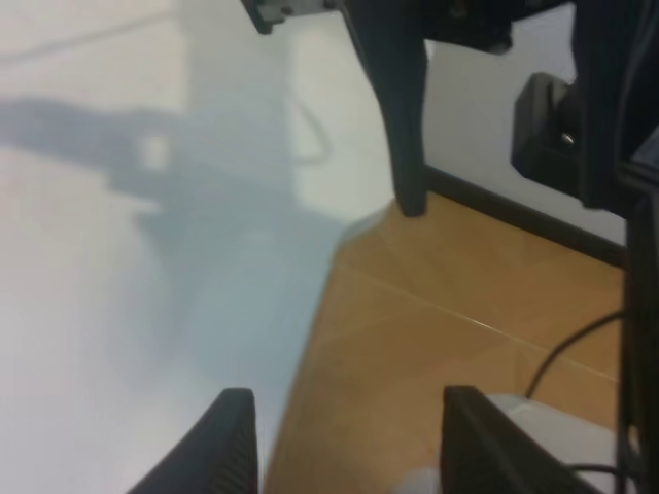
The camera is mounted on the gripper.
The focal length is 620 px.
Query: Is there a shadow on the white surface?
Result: Yes, a soft grey shadow falls across the white surface.
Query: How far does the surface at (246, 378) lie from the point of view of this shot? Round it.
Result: roughly 29 centimetres
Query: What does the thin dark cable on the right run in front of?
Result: It runs in front of the tan, tiled or wood-like surface.
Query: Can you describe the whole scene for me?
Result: A broad, smooth white surface fills the left side, with a soft grey shadow falling across it. Beside it is a tan, tiled or wood-like surface with a dark strip and a pale wall beyond. Dark gripper fingers poke in at the bottom, and more black equipment and a cable are at the top and right.
